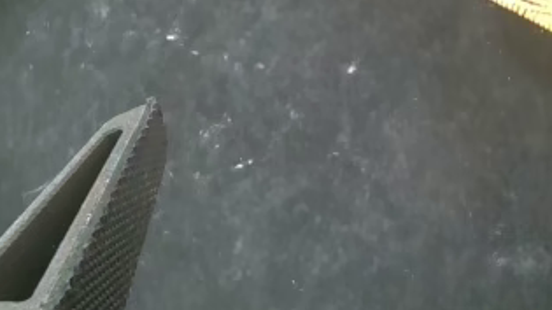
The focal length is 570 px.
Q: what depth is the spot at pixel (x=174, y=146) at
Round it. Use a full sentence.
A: The image puts the spot at pixel (x=174, y=146) at a depth of 31 cm.
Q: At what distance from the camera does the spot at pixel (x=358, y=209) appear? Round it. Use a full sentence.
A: From where the picture was taken, the spot at pixel (x=358, y=209) is about 26 cm away.
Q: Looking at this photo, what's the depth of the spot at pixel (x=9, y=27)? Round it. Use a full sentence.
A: The estimated depth of the spot at pixel (x=9, y=27) from the camera is 39 cm.
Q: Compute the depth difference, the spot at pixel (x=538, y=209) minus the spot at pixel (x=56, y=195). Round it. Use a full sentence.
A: Taking the spot at pixel (x=56, y=195) as the reference, the spot at pixel (x=538, y=209) is farther away by 13 cm.
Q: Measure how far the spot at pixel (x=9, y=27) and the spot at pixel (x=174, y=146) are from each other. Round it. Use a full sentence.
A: The Euclidean distance from the spot at pixel (x=9, y=27) to the spot at pixel (x=174, y=146) measures 17 cm.
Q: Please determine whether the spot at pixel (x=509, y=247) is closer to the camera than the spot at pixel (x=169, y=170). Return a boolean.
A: true
